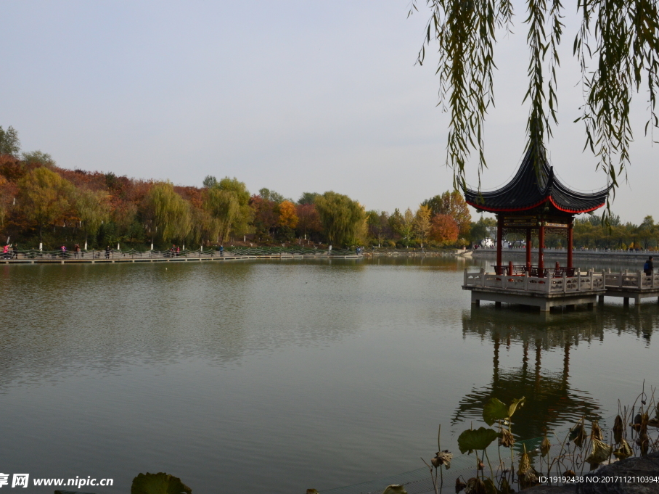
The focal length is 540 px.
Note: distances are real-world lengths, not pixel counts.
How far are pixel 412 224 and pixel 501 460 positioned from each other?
67.7 metres

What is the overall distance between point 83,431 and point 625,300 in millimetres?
16398

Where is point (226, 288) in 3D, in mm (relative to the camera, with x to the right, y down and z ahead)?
(-3971, 1601, 20891)

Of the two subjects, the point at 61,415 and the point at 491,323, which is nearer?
the point at 61,415

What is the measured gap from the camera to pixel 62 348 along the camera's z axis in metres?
9.54

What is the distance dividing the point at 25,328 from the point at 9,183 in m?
31.3

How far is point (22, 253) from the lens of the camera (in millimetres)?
33640

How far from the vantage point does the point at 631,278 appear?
16915 millimetres

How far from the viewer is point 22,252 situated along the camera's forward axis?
1322 inches

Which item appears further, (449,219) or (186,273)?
(449,219)

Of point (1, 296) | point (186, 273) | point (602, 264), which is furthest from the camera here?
point (602, 264)

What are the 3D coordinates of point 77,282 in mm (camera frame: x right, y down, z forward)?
(-9790, 1381, 20993)

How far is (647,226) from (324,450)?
67.8m

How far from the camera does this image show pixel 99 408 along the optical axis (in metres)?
6.37

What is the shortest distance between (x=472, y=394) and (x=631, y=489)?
4.79 meters

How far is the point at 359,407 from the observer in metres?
6.59

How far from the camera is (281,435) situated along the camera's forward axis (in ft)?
18.4

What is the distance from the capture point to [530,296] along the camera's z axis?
14.7m

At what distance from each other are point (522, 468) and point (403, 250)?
61.0m

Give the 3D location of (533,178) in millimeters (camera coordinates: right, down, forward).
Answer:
(5920, -2005, 15671)

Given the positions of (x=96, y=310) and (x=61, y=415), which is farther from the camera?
(x=96, y=310)

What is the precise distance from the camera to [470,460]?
175 inches

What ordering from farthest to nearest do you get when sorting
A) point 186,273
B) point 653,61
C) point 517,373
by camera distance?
1. point 186,273
2. point 517,373
3. point 653,61
